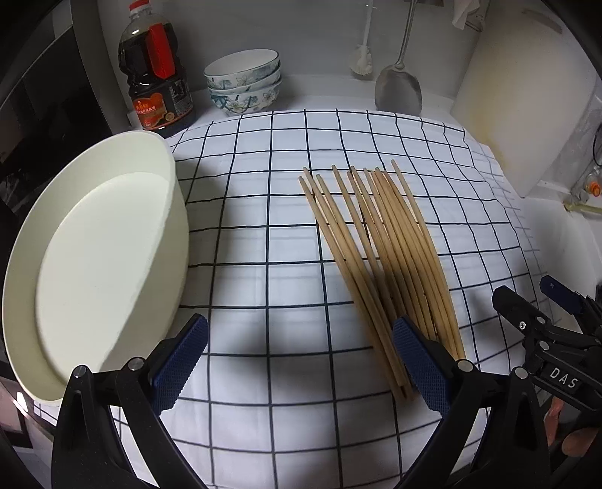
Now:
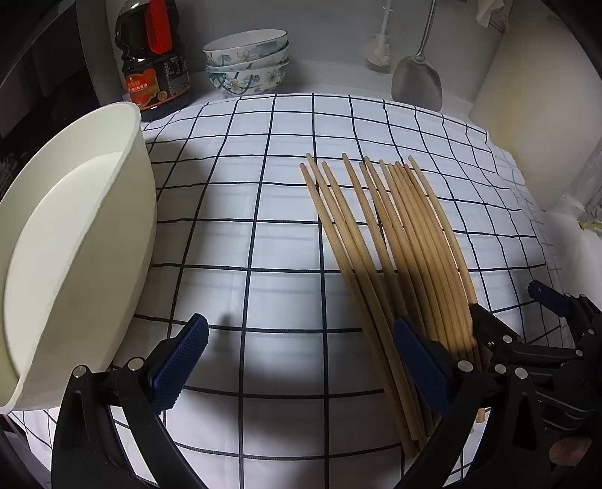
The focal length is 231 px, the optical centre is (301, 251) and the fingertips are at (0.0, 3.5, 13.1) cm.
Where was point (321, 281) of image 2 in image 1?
[321, 269]
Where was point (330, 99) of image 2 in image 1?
[320, 114]
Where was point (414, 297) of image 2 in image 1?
[394, 280]
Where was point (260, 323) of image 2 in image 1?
[278, 301]
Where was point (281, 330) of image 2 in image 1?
[294, 305]
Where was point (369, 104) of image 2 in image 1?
[354, 115]
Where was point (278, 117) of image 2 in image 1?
[277, 135]
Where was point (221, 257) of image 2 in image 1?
[244, 255]
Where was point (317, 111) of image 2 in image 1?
[310, 127]
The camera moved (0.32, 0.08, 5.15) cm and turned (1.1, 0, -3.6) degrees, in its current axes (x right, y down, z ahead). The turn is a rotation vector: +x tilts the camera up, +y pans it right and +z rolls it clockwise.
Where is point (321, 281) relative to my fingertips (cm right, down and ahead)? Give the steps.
Same point in image 1: (321, 269)
Lens distortion: small
Corrected for the turn = (321, 269) rotated by (-1.1, 0, 3.6) degrees = (320, 275)
Parallax in y = 275 - 281 = -6 px, too small to triangulate
Depth ≈ 14.4 cm
Right of the camera = (x - centre x) × depth / focal length = (321 - 301) × 14.4 / 231 = 1.2 cm
Down from the camera = (y - centre y) × depth / focal length = (281 - 251) × 14.4 / 231 = 1.9 cm
From the fingertips = (right, down, depth) - fingertips = (1.2, 1.9, 14.4) - (0.0, 3.5, 13.1) = (1.2, -1.6, 1.3) cm
If I closed now, would that point be between the fingertips? no
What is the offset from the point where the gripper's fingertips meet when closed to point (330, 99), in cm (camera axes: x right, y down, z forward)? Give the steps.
Same point in image 1: (320, 114)
Lens distortion: too large to triangulate
Depth ≈ 23.9 cm
Right of the camera ≈ 3.7 cm
Down from the camera ≈ -18.8 cm
From the fingertips = (right, down, depth) - fingertips = (3.7, -18.8, 23.9) - (0.0, 3.5, 13.1) = (3.7, -22.3, 10.8) cm
If I closed now, would that point be between the fingertips? no
